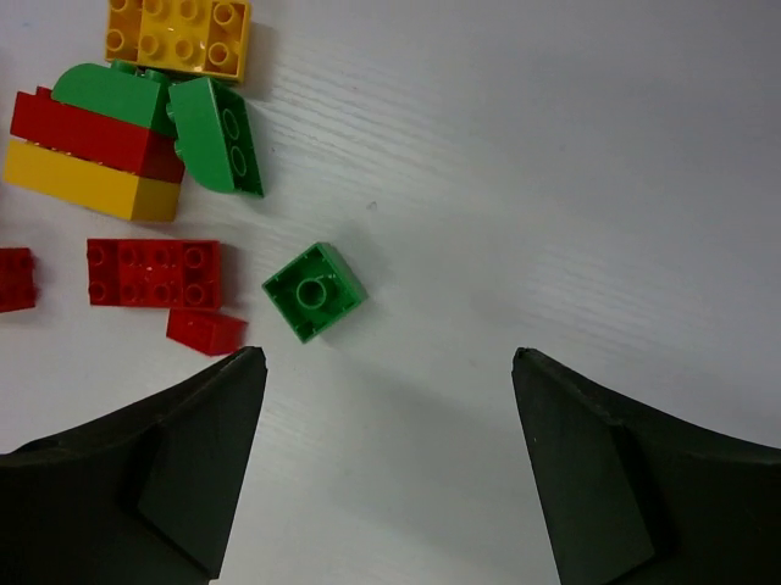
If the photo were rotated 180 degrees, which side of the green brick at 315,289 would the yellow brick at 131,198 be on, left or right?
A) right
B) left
A
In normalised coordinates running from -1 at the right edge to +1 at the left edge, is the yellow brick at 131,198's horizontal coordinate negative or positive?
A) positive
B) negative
A
